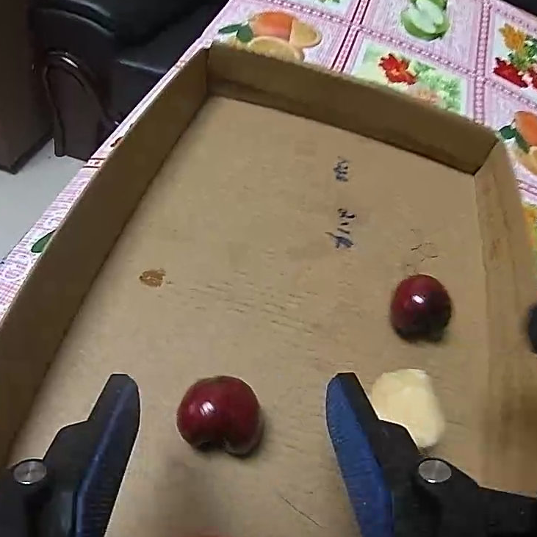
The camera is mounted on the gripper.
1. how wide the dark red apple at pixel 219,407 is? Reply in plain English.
The dark red apple at pixel 219,407: about 1.2 inches.
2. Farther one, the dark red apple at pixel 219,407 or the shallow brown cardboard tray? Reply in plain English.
Probably the shallow brown cardboard tray.
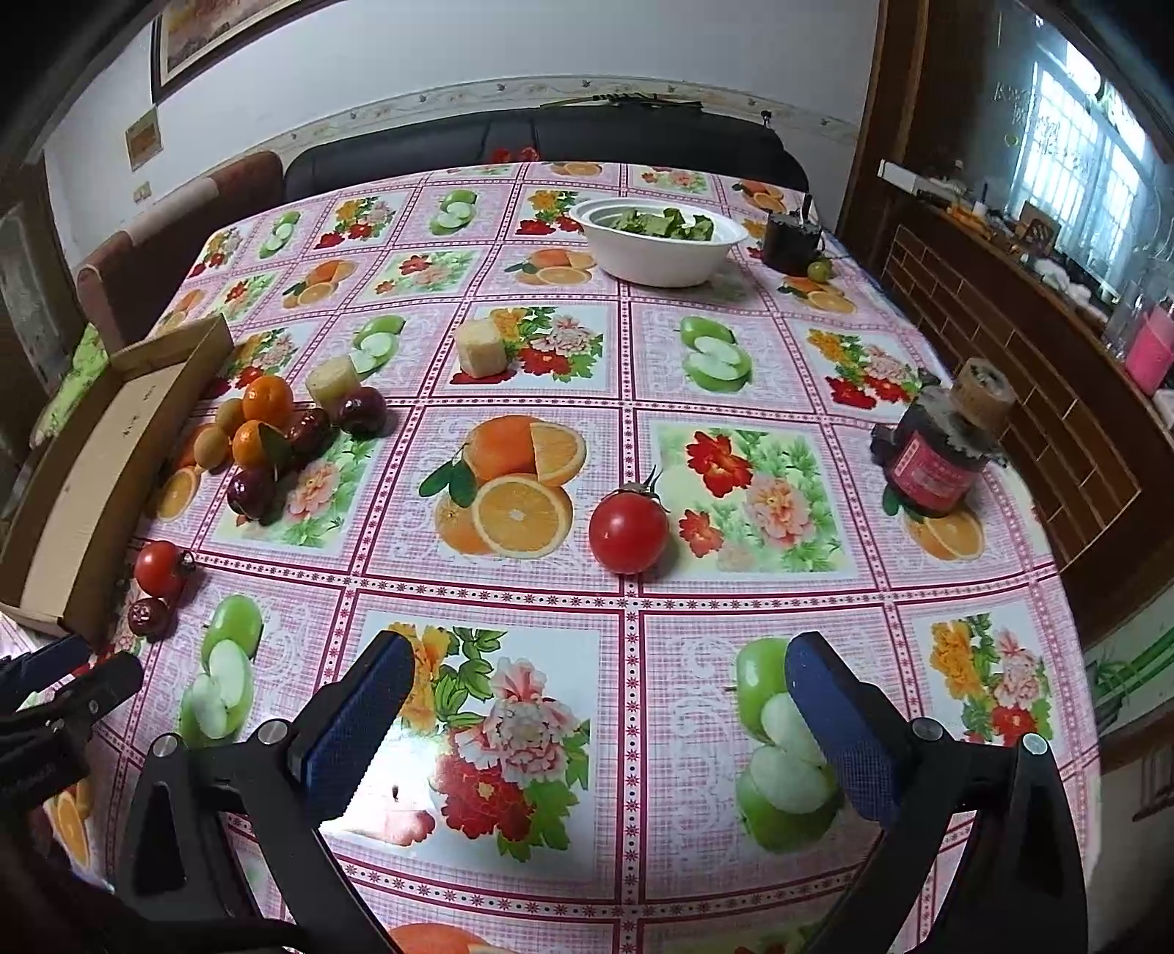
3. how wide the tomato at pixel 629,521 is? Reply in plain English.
The tomato at pixel 629,521: about 1.3 inches.
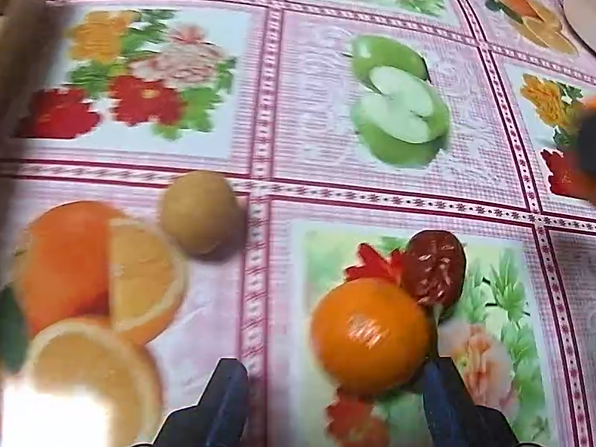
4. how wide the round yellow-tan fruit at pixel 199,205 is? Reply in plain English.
The round yellow-tan fruit at pixel 199,205: about 1.0 inches.
